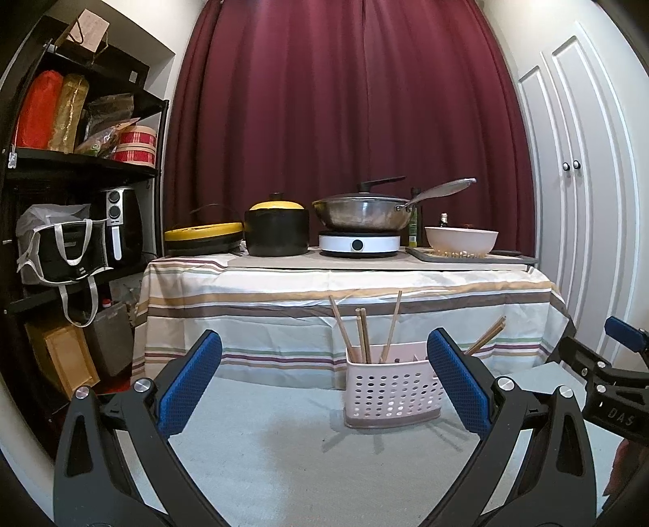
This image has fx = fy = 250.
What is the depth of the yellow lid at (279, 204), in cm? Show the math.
Real span: about 15.2 cm
Edge pixels: (252, 205), (299, 204)
Span in pixels = sqrt((299 - 252)^2 + (205 - 204)^2) = 47 px
Depth = focal length * real span / span in pixels = 250 * 15.2 / 47 = 80.9 cm
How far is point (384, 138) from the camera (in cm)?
99.0
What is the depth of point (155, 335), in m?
0.63
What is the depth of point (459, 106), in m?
0.90
